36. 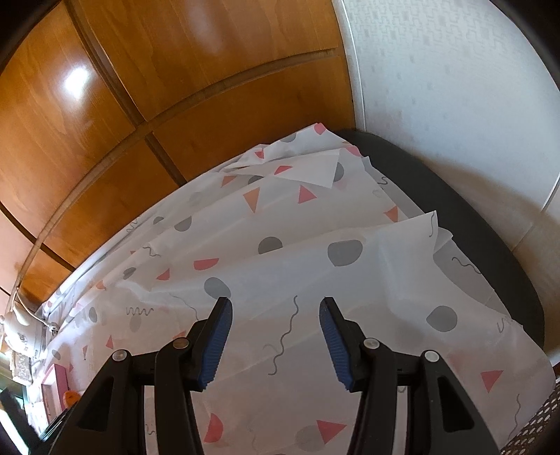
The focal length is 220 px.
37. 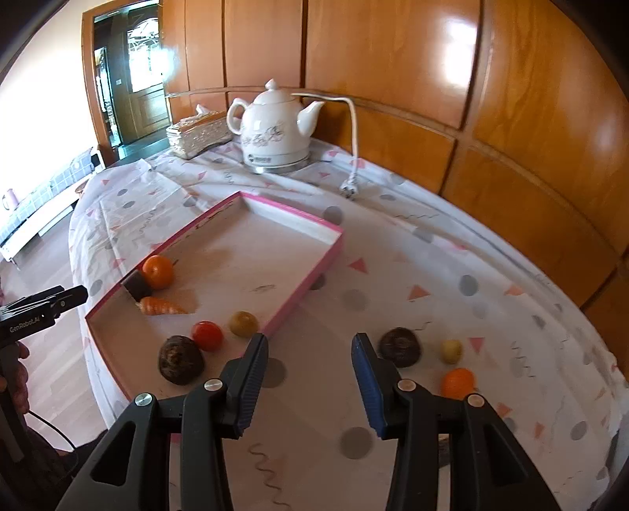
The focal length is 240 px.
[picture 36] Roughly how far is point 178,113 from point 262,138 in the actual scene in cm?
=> 16.1 centimeters.
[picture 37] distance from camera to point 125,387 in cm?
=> 15.9 centimeters.
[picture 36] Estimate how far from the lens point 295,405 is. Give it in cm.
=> 15.6 centimeters.
